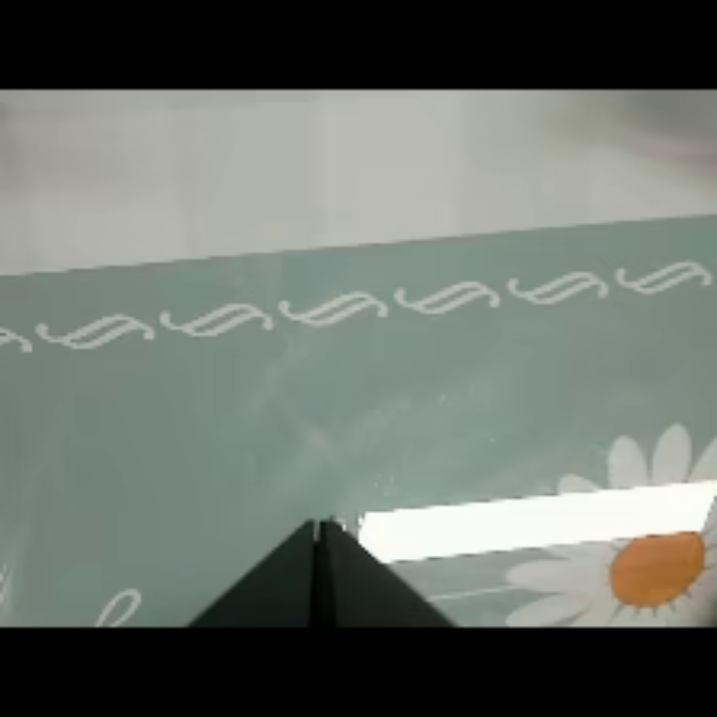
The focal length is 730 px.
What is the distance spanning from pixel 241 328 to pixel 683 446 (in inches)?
6.65

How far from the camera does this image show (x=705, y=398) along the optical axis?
26.5 cm

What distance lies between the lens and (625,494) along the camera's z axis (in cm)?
27.6

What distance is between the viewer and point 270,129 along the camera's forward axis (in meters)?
0.209

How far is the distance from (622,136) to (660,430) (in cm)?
10.6

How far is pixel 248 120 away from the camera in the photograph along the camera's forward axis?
20.7cm

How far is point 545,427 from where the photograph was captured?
26.1 centimetres

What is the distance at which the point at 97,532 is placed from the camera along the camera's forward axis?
255mm

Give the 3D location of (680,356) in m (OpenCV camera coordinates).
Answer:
(0.129, -0.015, 0.257)

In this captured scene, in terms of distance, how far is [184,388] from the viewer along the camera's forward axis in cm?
23.8

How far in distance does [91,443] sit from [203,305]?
0.060 m

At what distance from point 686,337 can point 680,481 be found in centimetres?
5.8

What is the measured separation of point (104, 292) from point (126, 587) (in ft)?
0.359

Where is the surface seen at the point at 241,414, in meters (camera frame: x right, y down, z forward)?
(-0.023, 0.005, 0.245)

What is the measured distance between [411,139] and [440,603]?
174mm

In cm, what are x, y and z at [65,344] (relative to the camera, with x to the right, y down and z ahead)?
(-7.6, -1.7, 22.7)

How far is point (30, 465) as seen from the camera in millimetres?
241

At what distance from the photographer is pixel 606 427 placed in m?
0.264
